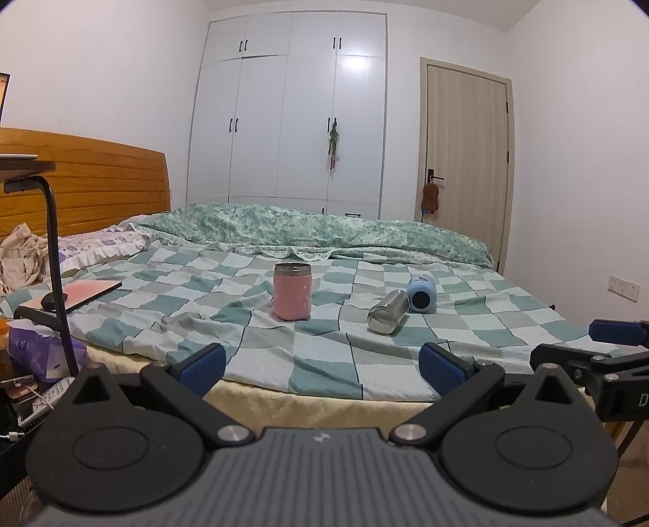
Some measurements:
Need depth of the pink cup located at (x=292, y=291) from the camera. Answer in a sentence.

The distance between the lens and the pink cup located at (x=292, y=291) is 61.3 cm.

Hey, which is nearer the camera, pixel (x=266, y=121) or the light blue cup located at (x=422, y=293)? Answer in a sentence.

Of the light blue cup located at (x=422, y=293) and pixel (x=266, y=121), the one nearer the lens is the light blue cup located at (x=422, y=293).

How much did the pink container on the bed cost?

Can't tell from the photo.

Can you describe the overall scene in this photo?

A bedroom with white walls is seen from low down, with a large bed covered in checked bedding and a few containers resting on it. Behind the bed are a tall white wardrobe and a closed wooden door. Black gripper parts with dark blue pads show in the foreground.

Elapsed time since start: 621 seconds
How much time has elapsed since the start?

621 seconds have elapsed since the start.

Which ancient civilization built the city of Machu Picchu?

Machu Picchu was built by the Inca.

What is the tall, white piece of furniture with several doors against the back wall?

A wardrobe.

